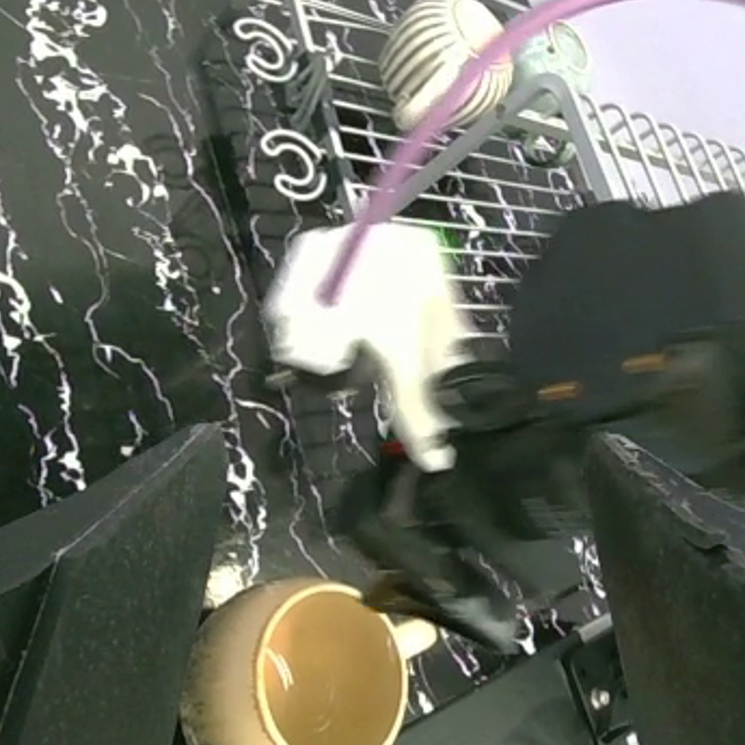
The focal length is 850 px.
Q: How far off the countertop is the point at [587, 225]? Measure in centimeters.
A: 32.7 cm.
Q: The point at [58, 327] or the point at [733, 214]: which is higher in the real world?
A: The point at [733, 214].
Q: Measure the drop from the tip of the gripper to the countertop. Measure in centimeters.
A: 32.2 cm.
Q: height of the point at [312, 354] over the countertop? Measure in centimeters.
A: 24.5 cm.
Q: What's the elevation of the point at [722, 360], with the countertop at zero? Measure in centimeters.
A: 34.4 cm.
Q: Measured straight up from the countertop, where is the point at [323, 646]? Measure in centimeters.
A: 5.1 cm.
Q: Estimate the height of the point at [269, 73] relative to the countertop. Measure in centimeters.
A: 7.1 cm.
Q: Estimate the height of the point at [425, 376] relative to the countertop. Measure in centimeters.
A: 24.2 cm.
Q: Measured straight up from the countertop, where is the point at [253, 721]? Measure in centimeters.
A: 8.2 cm.
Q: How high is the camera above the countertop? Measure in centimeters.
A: 43.1 cm.
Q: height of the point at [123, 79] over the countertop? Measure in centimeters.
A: 0.0 cm.
